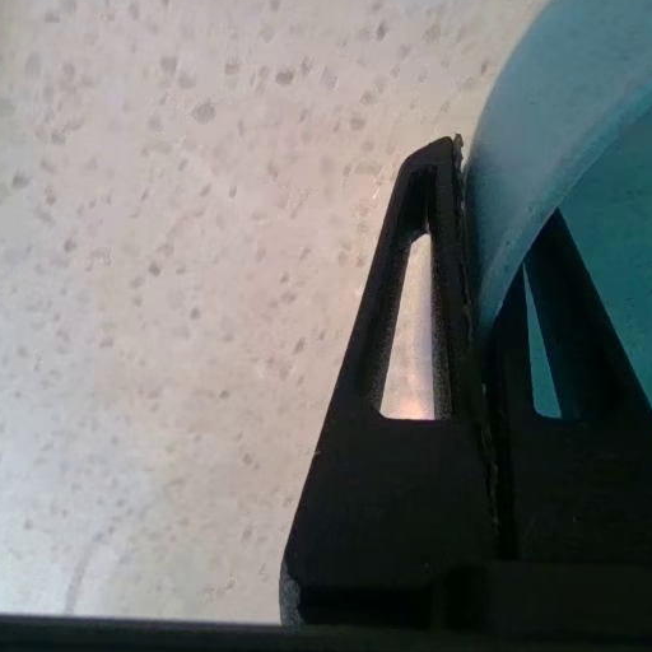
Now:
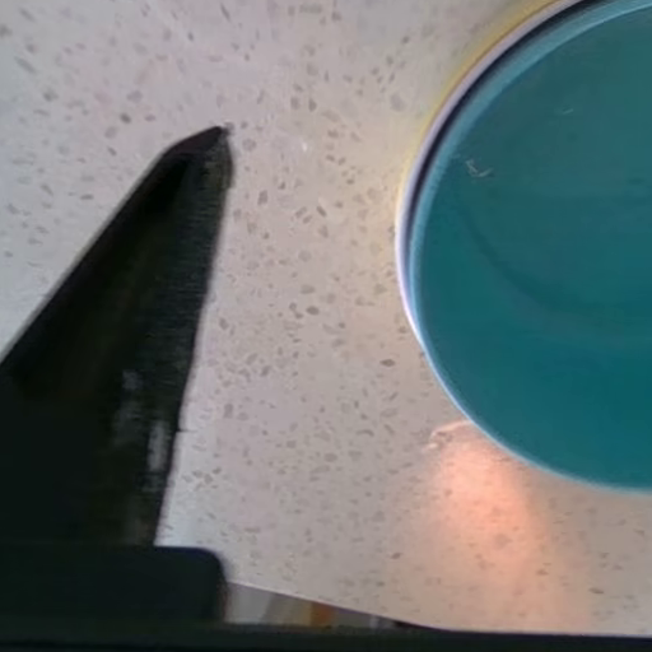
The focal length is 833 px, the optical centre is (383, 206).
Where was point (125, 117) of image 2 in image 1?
[153, 269]
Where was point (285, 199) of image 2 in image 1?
[323, 347]
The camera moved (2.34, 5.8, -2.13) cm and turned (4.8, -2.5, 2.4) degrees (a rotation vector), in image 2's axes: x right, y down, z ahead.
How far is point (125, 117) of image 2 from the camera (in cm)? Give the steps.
Match in image 1: (153, 269)
Lens distortion: small
Corrected for the turn = (153, 269) rotated by (-4.8, 2.5, -2.4) degrees = (194, 348)
Disparity in y = 348 - 117 = 231 px
Pixels from centre = 348 - 206 = 142 px
Depth = (focal length * move down - pixels from centre * move ahead) / disparity = (833 * 5.8 - 142 * (-2.13)) / 231 = (4831.4 - (-302.46)) / 231 = 5133.86 / 231 = 22.2 cm
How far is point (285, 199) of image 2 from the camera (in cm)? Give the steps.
Match in image 1: (323, 347)
Lens distortion: small
Corrected for the turn = (323, 347) rotated by (-4.8, 2.5, -2.4) degrees = (366, 421)
Disparity in y = 421 - 199 = 222 px
Pixels from centre = 421 - 206 = 215 px
Depth = (focal length * move down - pixels from centre * move ahead) / disparity = (833 * 5.8 - 215 * (-2.13)) / 222 = (4831.4 - (-457.95)) / 222 = 5289.35 / 222 = 23.8 cm
